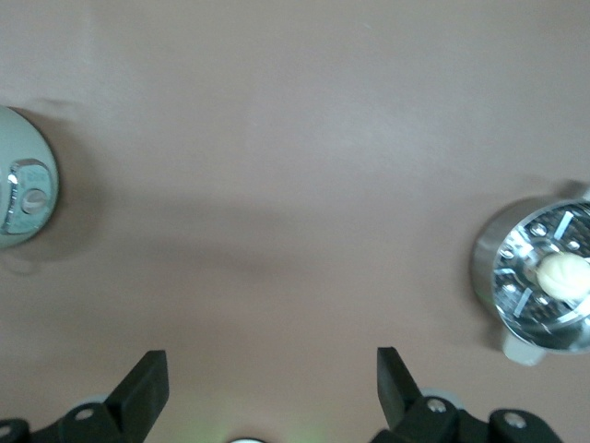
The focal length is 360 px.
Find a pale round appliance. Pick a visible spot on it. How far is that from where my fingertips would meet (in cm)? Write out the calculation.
Where the fingertips would meet: at (273, 353), depth ≈ 16.4 cm
Pale round appliance: at (28, 161), depth ≈ 53.8 cm
Forward = object depth − fingertip depth = 53.8 − 16.4 = 37.4 cm
Right of the fingertips ≈ -39.9 cm
Down from the fingertips ≈ -15.3 cm
Total distance = √(forward² + right² + down²) = √(37.4² + (-39.9)² + (-15.3)²) = 56.8 cm
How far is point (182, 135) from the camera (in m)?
0.602
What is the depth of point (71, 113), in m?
0.609
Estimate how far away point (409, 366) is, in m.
0.644
